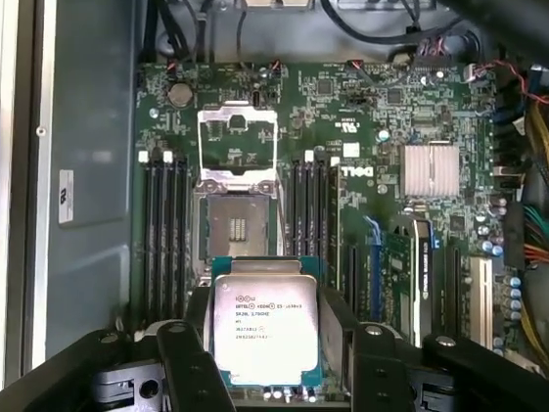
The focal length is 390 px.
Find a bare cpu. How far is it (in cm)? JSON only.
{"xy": [265, 318], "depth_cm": 14.9}
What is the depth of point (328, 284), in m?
0.315
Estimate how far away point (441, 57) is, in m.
0.320
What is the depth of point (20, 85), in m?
0.184
